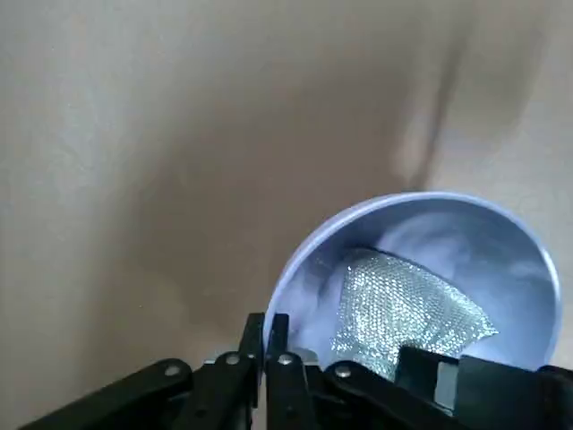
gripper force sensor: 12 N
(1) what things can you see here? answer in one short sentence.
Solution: there's a light purple bowl with a shiny silver textured thing inside, plus black gripper parts.
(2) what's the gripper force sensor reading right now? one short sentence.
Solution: the gripper force sensor reads 12 N.
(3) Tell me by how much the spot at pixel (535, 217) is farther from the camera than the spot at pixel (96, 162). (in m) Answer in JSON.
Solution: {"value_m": 0.028}
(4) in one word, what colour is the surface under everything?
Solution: beige
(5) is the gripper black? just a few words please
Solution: yes, it's black
